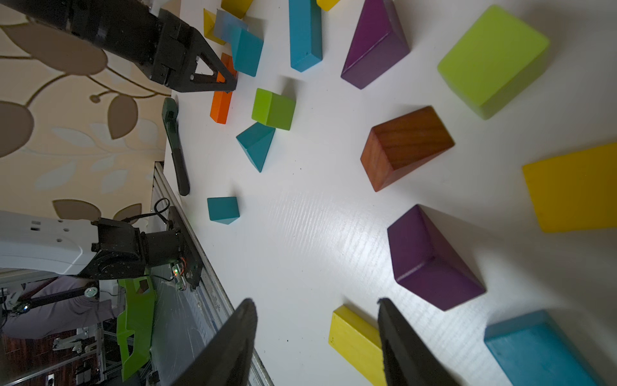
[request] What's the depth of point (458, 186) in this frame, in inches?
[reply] 5.0in
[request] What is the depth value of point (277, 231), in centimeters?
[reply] 24.3cm
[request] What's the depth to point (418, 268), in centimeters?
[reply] 11.5cm
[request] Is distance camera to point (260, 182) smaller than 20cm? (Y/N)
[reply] N
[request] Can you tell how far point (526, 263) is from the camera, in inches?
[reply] 4.3in
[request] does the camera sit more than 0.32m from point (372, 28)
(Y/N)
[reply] N
